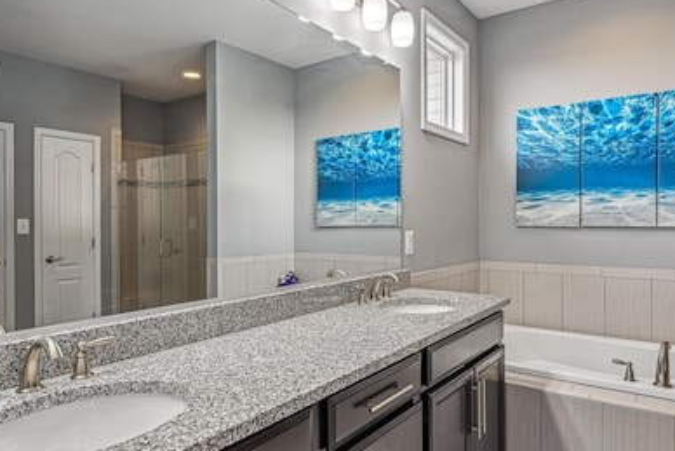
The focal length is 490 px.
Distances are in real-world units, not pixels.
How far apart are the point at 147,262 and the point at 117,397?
0.39m

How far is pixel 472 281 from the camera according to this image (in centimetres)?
321

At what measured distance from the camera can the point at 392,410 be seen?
1.37 meters

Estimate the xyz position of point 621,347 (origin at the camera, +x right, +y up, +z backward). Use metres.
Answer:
(1.58, -0.68, -2.71)

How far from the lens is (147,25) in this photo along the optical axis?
132 centimetres

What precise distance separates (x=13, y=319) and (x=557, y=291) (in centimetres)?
288

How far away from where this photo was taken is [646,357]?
2622 millimetres

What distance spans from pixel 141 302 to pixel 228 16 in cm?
92

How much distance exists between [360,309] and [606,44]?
2.23 metres

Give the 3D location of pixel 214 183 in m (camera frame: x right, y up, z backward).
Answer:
(-0.38, 0.13, -1.51)

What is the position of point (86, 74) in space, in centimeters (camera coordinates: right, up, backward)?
(-60, 36, -117)

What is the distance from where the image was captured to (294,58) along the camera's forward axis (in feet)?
6.07

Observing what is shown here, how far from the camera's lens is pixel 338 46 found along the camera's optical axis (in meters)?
2.03

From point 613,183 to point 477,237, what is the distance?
34.2 inches

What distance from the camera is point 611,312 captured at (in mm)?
2867

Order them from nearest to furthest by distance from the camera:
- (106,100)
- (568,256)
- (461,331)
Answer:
(106,100) < (461,331) < (568,256)

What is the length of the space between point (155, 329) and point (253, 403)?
1.58 feet

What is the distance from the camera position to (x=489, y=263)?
329cm

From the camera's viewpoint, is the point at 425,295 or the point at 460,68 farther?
the point at 460,68

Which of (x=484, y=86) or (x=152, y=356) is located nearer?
(x=152, y=356)

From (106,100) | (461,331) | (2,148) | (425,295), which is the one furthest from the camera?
(425,295)

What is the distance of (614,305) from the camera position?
2859 millimetres

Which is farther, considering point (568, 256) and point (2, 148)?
point (568, 256)
